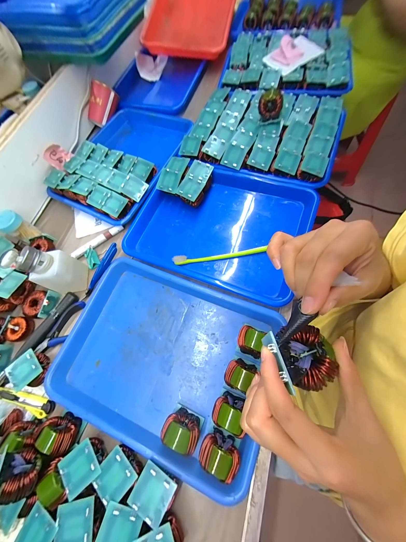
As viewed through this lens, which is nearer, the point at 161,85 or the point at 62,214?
the point at 62,214

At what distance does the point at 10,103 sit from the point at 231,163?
57.6cm

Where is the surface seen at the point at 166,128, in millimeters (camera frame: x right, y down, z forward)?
(-99, -384, 554)

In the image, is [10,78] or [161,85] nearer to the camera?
[10,78]

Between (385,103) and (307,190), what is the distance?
34.40 inches

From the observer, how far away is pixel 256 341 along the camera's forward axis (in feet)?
0.945

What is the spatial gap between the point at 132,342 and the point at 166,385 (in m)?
0.092

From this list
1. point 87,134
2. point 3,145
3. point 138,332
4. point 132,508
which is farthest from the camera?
point 87,134

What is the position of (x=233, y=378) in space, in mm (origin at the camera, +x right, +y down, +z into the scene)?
(41, 144, 277)

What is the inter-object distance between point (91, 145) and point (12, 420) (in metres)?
0.561

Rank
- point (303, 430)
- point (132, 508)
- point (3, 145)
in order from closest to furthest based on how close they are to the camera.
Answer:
point (303, 430) < point (132, 508) < point (3, 145)

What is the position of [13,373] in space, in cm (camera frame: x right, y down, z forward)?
(-29.6, 15.9, 32.1)

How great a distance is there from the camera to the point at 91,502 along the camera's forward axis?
255mm

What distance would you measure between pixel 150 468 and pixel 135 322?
7.73 inches

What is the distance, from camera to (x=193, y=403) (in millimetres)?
311

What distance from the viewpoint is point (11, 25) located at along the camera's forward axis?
458 millimetres

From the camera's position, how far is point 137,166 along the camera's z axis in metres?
0.457

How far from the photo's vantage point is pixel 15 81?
1.592 ft

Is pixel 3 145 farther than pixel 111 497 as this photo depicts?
Yes

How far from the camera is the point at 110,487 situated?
0.255 meters

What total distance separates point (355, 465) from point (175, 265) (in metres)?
0.315

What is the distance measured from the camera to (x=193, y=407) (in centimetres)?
30.9

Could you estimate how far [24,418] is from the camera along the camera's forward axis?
33.1cm
